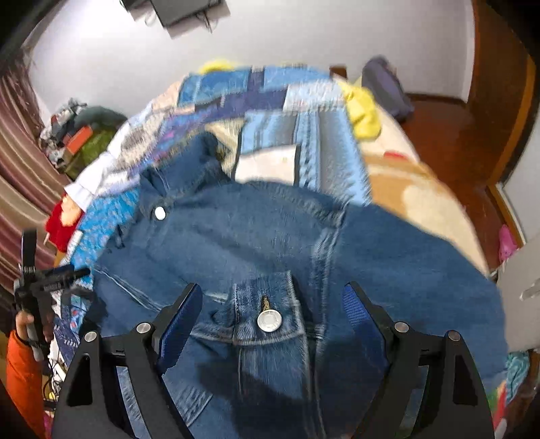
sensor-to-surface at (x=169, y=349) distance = 64 millimetres
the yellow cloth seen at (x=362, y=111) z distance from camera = 319 millimetres
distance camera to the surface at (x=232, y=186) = 255 millimetres
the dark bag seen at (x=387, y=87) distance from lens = 948 millimetres
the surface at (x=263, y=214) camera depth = 217 millimetres
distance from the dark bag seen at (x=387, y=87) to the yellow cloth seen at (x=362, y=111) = 1088 millimetres
